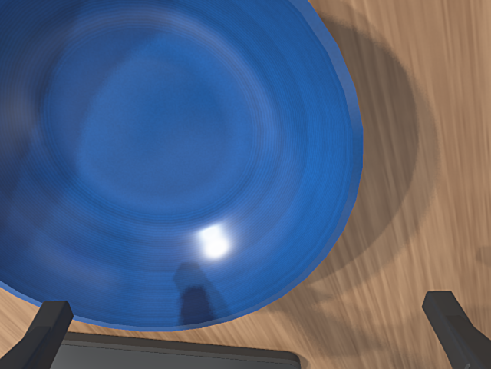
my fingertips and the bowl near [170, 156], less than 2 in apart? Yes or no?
no
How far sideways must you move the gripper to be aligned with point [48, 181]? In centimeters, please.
8.0 cm left to line up with point [48, 181].
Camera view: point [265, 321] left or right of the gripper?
Right, judging by the image.
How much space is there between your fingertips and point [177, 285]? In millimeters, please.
roughly 55 mm
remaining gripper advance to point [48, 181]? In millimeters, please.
Looks like 52 mm.
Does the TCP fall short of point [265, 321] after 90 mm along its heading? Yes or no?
no
